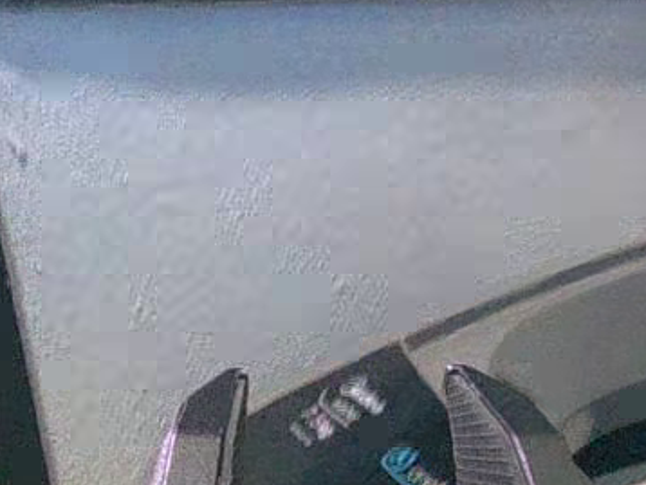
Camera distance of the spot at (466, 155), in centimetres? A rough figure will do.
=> 60 centimeters
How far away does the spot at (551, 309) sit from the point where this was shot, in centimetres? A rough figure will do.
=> 43 centimeters
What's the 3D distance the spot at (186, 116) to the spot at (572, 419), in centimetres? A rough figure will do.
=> 30 centimeters
